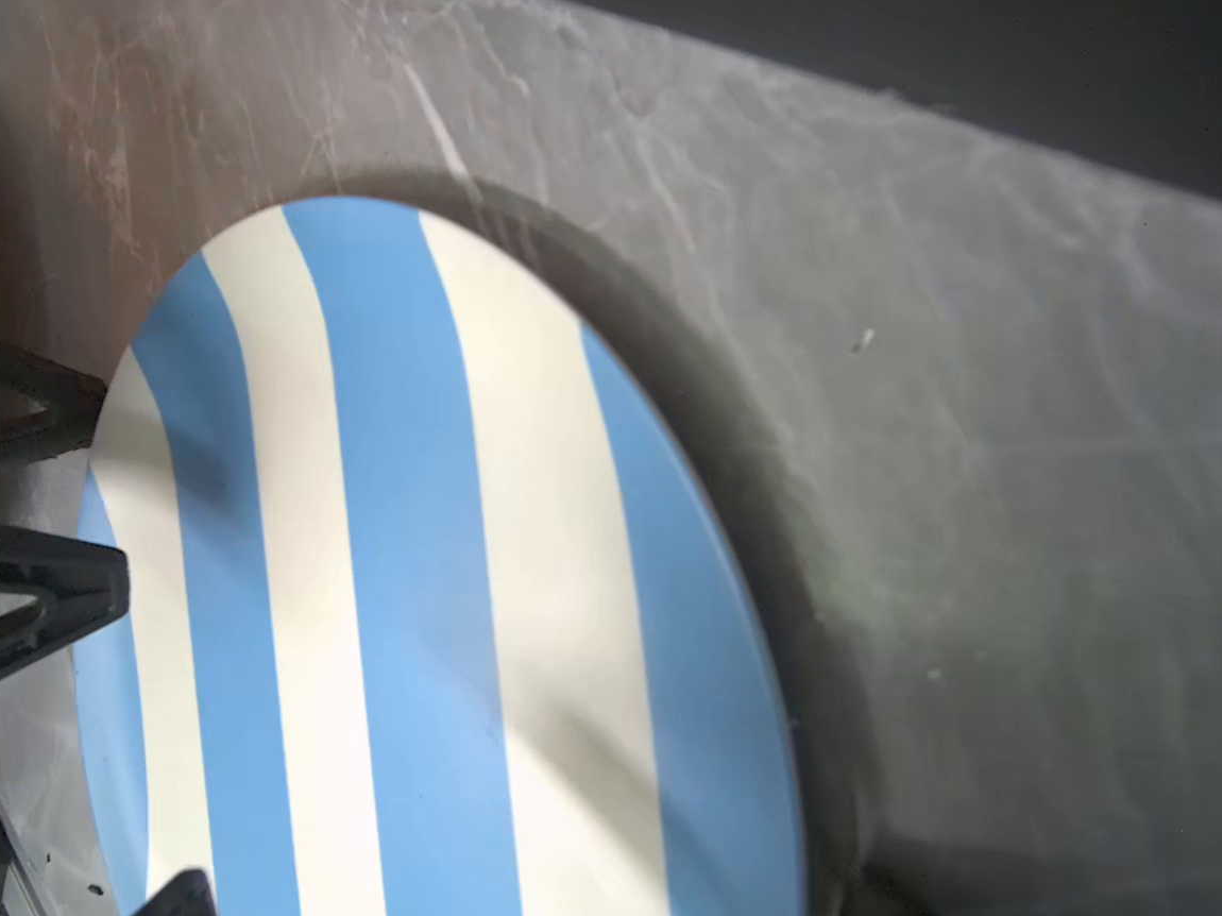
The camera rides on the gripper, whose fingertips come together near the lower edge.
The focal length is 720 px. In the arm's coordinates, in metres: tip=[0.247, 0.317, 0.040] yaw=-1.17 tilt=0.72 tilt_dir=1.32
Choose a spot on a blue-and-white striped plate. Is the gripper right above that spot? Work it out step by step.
Blue-and-white striped plate: pixel (429, 700)
Spot straight below the gripper: (619, 838)
Error right in the image: about -0.042 m
Error up in the image: about 0.013 m
Image right, in the arm's axes = (cos(yaw), sin(yaw)) = (cos(-1.17), sin(-1.17)) = (0.390, -0.921)
Image up, in the arm's axes = (-sin(yaw), cos(yaw)) = (0.921, 0.390)
Move = error right * image right + error up * image up = -0.042 * (0.390, -0.921) + 0.013 * (0.921, 0.390) = (-0.004, 0.044) m
Target = tip + move = (0.247, 0.317) + (-0.004, 0.044) = (0.243, 0.361) m
Distance to move = sqrt((-0.004)^2 + 0.044^2) = 0.044 m
Lined up (within 0.02 m)? 0.044 >= 0.02, so no
